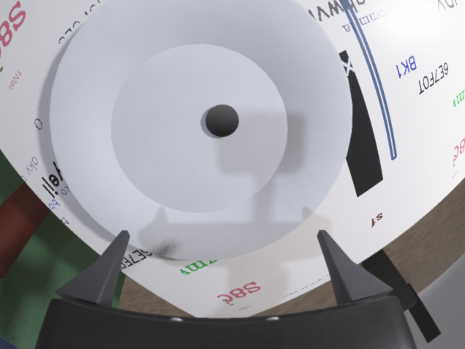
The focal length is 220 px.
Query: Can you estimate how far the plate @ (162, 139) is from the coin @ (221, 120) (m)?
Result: Close to 0.044 metres.
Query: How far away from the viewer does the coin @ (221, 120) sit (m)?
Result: It's about 0.146 metres away.
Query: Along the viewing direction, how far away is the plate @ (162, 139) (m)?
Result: Estimated at 0.150 metres.
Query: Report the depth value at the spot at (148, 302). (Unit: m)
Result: Roughly 1.533 metres from the viewpoint.
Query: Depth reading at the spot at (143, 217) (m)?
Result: 0.173 metres, roughly.
